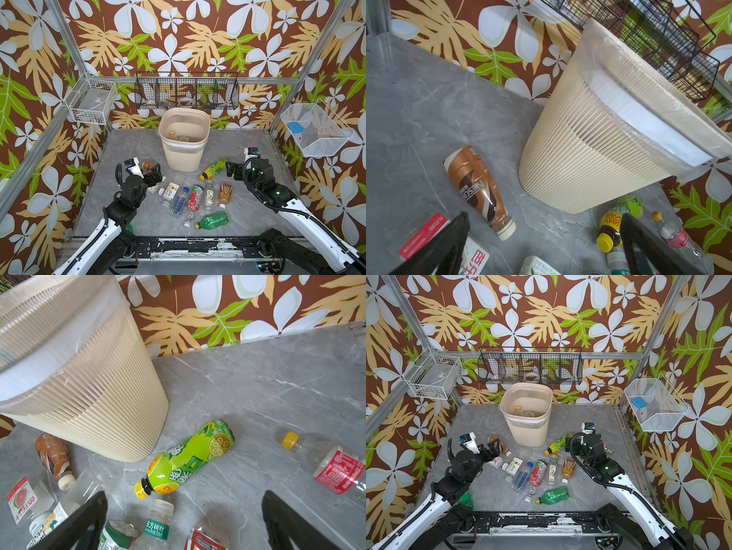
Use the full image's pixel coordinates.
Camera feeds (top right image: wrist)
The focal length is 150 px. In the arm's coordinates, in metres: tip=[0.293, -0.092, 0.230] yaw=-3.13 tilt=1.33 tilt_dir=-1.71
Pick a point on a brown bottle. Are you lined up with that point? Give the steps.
Brown bottle: pixel (476, 186)
Spot straight below the gripper: (475, 268)
Offset right in the image ≈ -0.030 m
Offset up in the image ≈ 0.095 m
Image right, in the arm's axes = (cos(yaw), sin(yaw)) = (cos(-3.13), sin(-3.13)) = (-1.000, -0.012)
Image up, in the arm's axes = (-sin(yaw), cos(yaw)) = (0.012, -1.000)
Move = offset right * image right + offset up * image up = -0.030 * (-1.000, -0.012) + 0.095 * (0.012, -1.000) = (0.031, -0.095) m
Goal = tip + move = (0.293, -0.092) + (0.031, -0.095) = (0.324, -0.187) m
Distance to move = sqrt(0.031^2 + (-0.095)^2) = 0.100 m
Lined up (within 0.02 m)? 0.100 >= 0.02, so no
